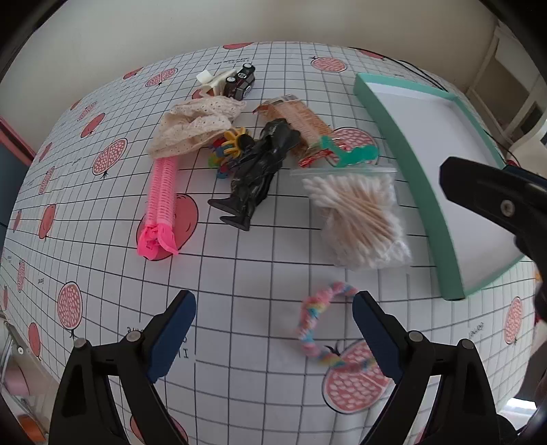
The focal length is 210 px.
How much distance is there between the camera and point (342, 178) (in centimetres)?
14.1

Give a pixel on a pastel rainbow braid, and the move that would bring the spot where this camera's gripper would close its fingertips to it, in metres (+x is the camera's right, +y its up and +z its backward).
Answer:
(314, 321), offset (0.028, -0.025, -0.006)

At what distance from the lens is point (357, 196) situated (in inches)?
5.46

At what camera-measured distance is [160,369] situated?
60 millimetres

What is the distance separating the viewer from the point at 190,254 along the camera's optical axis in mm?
166

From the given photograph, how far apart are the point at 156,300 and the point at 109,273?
6.8 cm

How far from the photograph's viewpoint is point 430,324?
0.439 ft

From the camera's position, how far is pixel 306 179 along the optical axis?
14.7 cm

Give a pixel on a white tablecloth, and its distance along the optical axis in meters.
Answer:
(260, 274), 0.158 meters

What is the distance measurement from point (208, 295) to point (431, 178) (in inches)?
9.77

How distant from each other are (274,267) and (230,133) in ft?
0.380

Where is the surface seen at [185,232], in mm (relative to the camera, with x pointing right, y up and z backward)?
(-77, 3, -173)

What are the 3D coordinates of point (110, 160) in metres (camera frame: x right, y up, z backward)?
(-0.225, 0.103, -0.213)

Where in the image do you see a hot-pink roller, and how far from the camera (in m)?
(161, 202), 0.158 m

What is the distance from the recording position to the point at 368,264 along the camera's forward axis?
13.7cm

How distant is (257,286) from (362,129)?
19.7 centimetres

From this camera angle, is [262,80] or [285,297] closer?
[285,297]

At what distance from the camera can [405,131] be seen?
0.648ft

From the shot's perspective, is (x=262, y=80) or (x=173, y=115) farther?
(x=262, y=80)

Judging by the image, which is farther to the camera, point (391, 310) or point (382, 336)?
point (391, 310)
